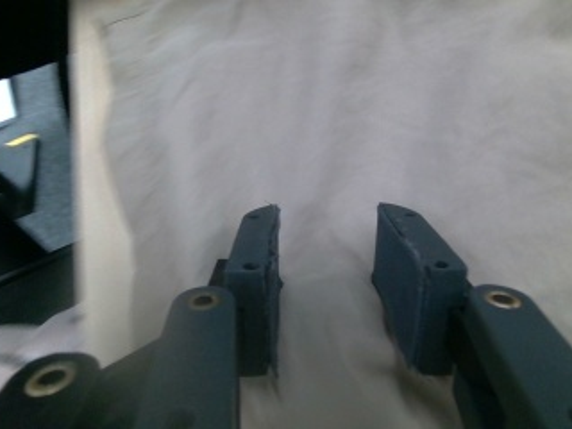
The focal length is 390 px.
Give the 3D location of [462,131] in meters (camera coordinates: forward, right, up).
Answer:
(0.177, 0.081, 0.038)

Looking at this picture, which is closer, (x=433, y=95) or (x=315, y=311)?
(x=315, y=311)

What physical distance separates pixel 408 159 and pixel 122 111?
0.477 ft

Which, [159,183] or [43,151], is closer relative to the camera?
[159,183]

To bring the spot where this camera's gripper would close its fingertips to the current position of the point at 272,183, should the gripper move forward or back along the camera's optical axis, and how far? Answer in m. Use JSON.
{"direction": "forward", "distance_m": 0.068}

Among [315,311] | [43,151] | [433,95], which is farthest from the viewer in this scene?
[43,151]

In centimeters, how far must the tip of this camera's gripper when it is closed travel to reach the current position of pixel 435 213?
7.6

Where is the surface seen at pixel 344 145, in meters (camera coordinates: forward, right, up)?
(0.182, 0.027, 0.032)

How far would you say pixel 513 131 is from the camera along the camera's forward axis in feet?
0.562

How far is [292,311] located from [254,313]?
0.231 feet

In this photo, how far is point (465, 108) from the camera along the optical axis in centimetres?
18.0

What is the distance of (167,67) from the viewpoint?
0.210 metres

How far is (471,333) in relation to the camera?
6.9 cm

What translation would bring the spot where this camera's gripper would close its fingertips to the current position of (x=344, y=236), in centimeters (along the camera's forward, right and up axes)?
(5.4, 1.4, -0.3)

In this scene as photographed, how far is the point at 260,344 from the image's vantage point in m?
0.083

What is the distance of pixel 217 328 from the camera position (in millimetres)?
66

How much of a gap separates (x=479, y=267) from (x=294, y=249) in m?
0.075

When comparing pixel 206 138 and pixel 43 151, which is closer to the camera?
pixel 206 138

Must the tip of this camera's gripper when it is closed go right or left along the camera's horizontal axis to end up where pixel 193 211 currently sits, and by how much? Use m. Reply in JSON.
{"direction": "left", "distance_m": 0.053}

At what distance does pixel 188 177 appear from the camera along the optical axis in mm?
183

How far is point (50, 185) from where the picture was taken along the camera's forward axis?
4.006ft

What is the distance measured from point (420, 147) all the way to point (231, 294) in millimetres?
134

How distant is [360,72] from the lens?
0.193 m

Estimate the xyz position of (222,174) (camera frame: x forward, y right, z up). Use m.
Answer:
(0.183, -0.030, 0.019)

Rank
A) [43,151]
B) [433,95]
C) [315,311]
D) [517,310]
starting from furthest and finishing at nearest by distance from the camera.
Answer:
1. [43,151]
2. [433,95]
3. [315,311]
4. [517,310]

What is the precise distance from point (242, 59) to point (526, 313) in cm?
18.1

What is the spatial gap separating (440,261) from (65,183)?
134.2 cm
